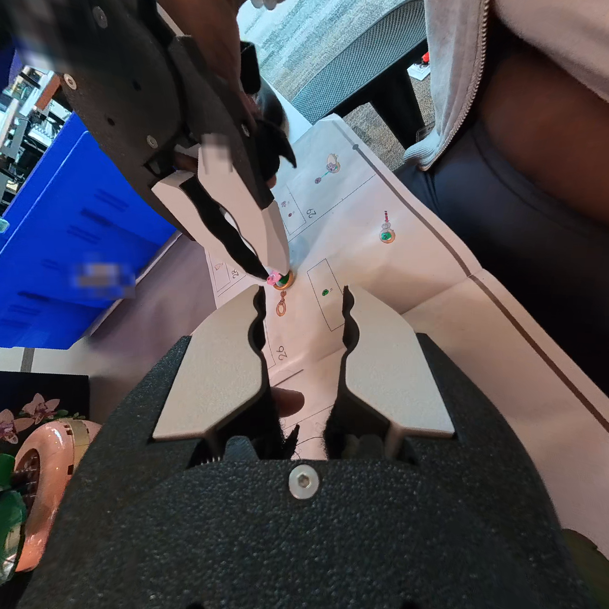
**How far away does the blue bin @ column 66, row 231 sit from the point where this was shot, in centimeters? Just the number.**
23.8

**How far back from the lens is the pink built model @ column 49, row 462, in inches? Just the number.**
6.1

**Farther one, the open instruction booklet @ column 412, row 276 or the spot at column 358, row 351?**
open instruction booklet @ column 412, row 276

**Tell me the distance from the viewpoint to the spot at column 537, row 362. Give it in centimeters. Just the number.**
11.0

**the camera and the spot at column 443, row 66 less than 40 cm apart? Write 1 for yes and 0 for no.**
1

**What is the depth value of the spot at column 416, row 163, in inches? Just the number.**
8.2

